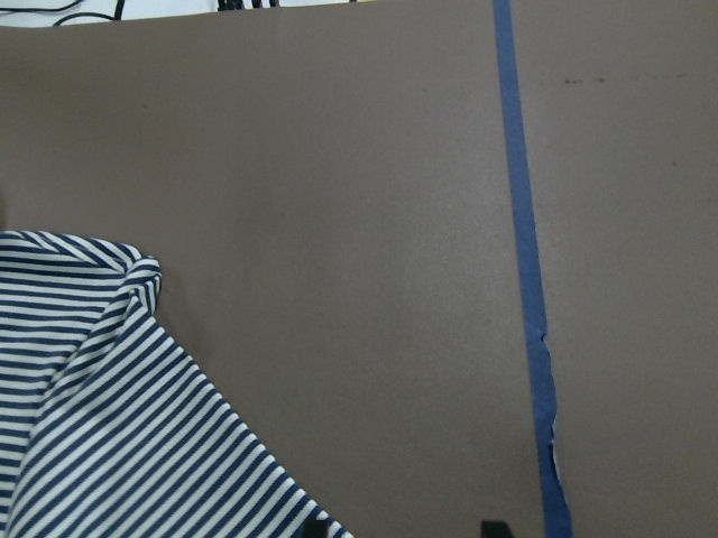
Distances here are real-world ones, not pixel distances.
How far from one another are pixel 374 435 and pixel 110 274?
15.5 centimetres

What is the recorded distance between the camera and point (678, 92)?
0.28 metres

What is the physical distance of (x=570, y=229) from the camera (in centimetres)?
25.0

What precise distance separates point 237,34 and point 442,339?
237 millimetres

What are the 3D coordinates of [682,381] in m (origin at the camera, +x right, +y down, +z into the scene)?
(0.134, 0.048, 0.216)

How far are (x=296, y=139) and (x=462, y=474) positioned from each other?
192mm

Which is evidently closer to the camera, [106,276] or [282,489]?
[282,489]

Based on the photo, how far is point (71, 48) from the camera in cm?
34.2

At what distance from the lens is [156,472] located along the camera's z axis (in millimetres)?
219

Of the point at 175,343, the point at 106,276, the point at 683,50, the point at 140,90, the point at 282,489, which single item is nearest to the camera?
the point at 282,489

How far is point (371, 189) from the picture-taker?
0.27 metres

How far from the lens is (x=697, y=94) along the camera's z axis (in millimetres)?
276

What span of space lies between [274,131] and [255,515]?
19.7cm

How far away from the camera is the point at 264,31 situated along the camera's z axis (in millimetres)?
330

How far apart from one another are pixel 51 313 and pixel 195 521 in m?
0.13

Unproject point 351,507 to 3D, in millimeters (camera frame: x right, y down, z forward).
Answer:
(-3, 96, 208)

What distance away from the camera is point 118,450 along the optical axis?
8.78 inches

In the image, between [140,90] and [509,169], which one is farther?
[140,90]

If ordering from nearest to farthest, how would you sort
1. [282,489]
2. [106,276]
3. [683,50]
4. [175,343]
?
1. [282,489]
2. [175,343]
3. [106,276]
4. [683,50]

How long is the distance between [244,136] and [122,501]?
19.3 cm

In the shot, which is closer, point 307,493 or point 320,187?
point 307,493

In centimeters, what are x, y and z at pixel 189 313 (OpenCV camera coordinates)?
(-8.4, 2.2, 25.4)

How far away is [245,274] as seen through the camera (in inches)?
10.18
